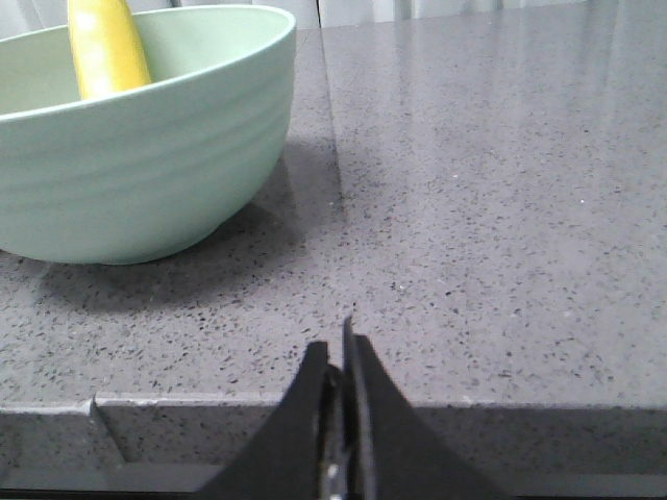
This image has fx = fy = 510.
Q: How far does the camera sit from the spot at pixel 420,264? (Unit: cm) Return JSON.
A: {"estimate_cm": 23.8}
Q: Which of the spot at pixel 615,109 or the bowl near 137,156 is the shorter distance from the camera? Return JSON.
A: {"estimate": "bowl near 137,156"}
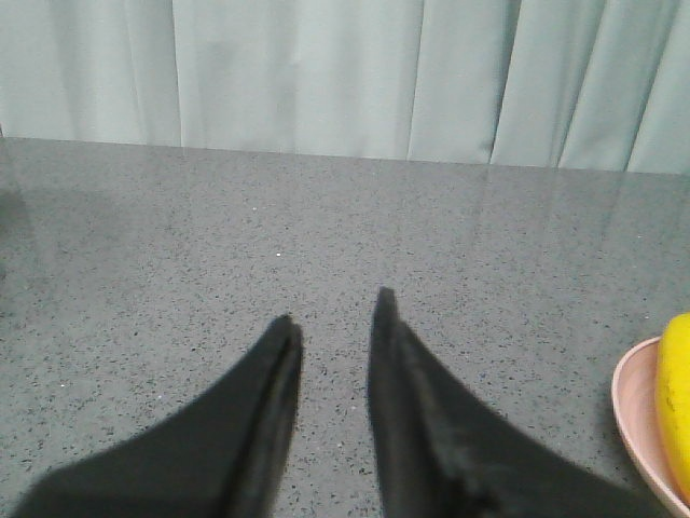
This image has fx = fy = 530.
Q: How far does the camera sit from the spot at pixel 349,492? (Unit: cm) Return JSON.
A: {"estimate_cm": 28.7}
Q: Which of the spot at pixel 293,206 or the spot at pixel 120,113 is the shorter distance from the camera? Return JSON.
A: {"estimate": "spot at pixel 293,206"}
